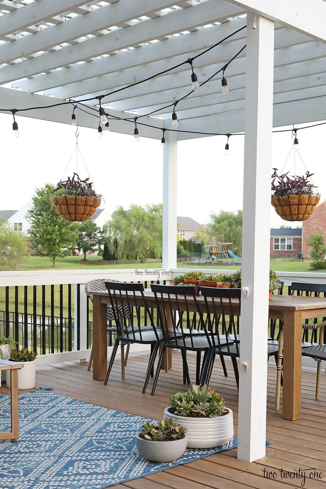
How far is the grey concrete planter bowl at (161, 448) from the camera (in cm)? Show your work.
Edges: (136, 445), (186, 445)
Real span ≈ 27.1 cm
Span in pixels = 186 − 136 = 50 px
Focal length ≈ 560 px
Distance from the camera = focal length × real span / span in pixels = 560 × 27.1 / 50 = 303.5 cm
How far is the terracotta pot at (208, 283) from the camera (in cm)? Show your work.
Edges: (198, 283), (217, 284)
Real span ≈ 16.1 cm
Span in pixels = √((217 − 198)² + (284 − 283)²) = 19 px
Distance from the camera = focal length × real span / span in pixels = 560 × 16.1 / 19 = 474.5 cm
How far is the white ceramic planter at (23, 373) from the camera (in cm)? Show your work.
Edges: (24, 362), (23, 390)
Real span ≈ 24.2 cm
Span in pixels = √((24 − 23)² + (390 − 362)²) = 28 px
Distance from the camera = focal length × real span / span in pixels = 560 × 24.2 / 28 = 484.0 cm
